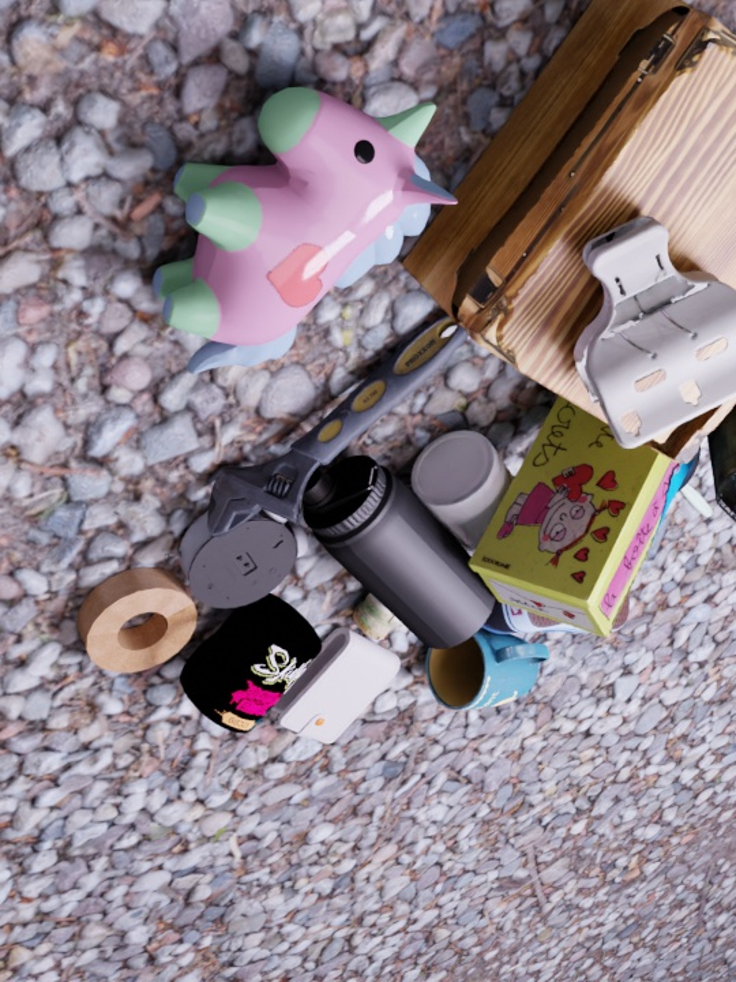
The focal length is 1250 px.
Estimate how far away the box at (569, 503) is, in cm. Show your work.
Edges: (602, 422), (508, 607)
Real size parallel to the image plane ≈ 18.1 cm
Size in pixels = √((602 - 508)² + (607 - 422)²) = 208 px
Depth = focal length · real size / size in pixels = 1250 · 18.1 / 208 = 108.8 cm
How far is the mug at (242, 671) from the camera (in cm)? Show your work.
Edges: (296, 609), (201, 714)
Real size parallel to the image plane ≈ 12.3 cm
Size in pixels = √((296 - 201)² + (714 - 609)²) = 142 px
Depth = focal length · real size / size in pixels = 1250 · 12.3 / 142 = 108.3 cm
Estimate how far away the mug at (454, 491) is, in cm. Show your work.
Edges: (425, 445), (492, 516)
Real size parallel to the image plane ≈ 8.7 cm
Size in pixels = √((492 - 425)² + (516 - 445)²) = 98 px
Depth = focal length · real size / size in pixels = 1250 · 8.7 / 98 = 111.0 cm
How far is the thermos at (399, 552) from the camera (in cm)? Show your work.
Edges: (322, 471), (480, 629)
Real size parallel to the image plane ≈ 19.2 cm
Size in pixels = √((480 - 322)² + (629 - 471)²) = 223 px
Depth = focal length · real size / size in pixels = 1250 · 19.2 / 223 = 107.6 cm
